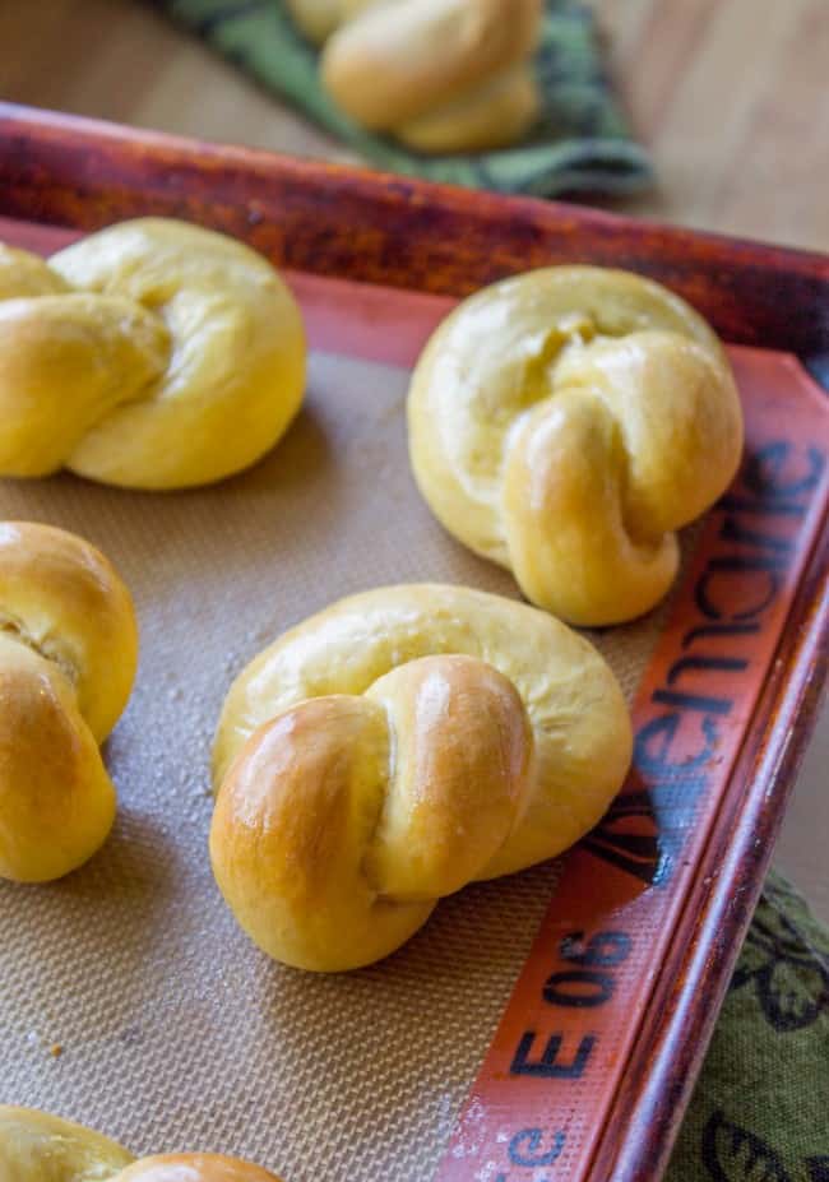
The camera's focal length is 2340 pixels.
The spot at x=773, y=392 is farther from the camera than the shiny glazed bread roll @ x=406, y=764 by 11.2 cm.
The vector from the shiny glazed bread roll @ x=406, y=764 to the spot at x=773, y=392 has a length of 16.2 cm.
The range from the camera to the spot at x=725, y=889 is 44.2 cm.
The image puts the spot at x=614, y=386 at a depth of 50.3 cm.
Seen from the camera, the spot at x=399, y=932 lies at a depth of 44.8 cm.
